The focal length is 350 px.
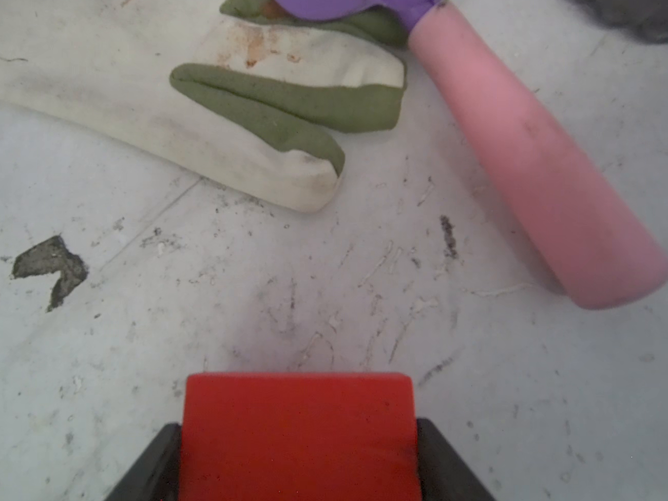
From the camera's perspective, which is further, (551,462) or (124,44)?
(124,44)

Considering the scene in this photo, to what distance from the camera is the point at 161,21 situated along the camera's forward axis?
14.1 centimetres

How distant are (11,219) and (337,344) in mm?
143

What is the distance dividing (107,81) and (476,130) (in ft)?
0.483

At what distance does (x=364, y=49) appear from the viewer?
0.436 feet

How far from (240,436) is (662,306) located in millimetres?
140

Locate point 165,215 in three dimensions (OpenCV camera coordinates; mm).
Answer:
(-68, -13, 132)

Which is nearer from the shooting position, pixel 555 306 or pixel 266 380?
pixel 266 380

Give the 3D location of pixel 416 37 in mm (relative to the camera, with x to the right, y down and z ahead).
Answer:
(27, -67, 119)

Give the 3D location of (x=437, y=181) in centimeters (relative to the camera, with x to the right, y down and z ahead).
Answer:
(3.8, -2.5, 13.6)

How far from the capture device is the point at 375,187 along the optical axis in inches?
5.34

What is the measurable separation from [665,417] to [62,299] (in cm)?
20.9

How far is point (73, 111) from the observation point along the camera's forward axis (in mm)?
133

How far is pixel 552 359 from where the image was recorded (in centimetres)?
12.4

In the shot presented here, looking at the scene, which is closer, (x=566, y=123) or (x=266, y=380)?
(x=266, y=380)

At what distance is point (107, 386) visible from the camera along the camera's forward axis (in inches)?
4.64

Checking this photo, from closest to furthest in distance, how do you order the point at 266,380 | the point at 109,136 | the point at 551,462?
the point at 266,380 → the point at 551,462 → the point at 109,136

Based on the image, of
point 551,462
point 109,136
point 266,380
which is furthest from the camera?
point 109,136

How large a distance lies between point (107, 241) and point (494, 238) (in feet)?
0.484

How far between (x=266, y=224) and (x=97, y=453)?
9.6 centimetres

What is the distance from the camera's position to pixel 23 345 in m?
0.120

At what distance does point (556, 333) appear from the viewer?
0.412ft

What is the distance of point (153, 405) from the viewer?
117mm
